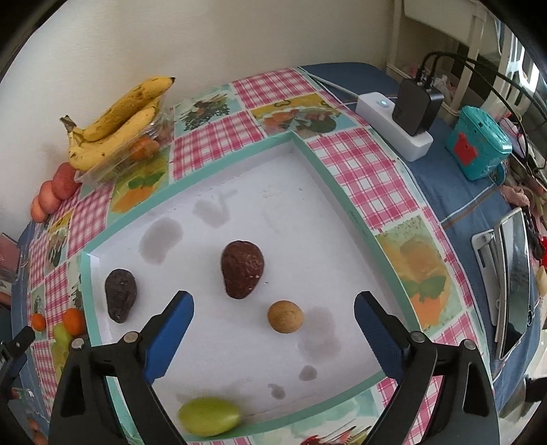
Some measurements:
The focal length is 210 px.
### Seen from the camera, does the white power strip have to move closer or farther to get over to the small round tan fruit at pixel (285,317)? Answer in JSON.
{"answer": "closer"}

### Moving the white power strip toward the small round tan fruit at pixel (285,317): up or down, as seen in the picture? Answer in JSON.
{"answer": "down"}

### In the picture, would the white power strip be moved right or left to get to the small round tan fruit at pixel (285,317)? Answer in JSON.
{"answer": "left"}

### To bring the white power strip to the dark brown fruit at pixel (242,260), is the motion to the right or to the left in the image? Answer in JSON.
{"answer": "left"}

### width of the small round tan fruit at pixel (285,317) more than 5 centimetres? Answer in JSON.
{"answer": false}

### Is the dark brown fruit at pixel (242,260) less than 7.4 centimetres in width? Answer in JSON.
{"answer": true}

### To reach the dark brown fruit at pixel (242,260), which vertical direction in the picture must the white power strip travel? Answer in JSON.
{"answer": "down"}

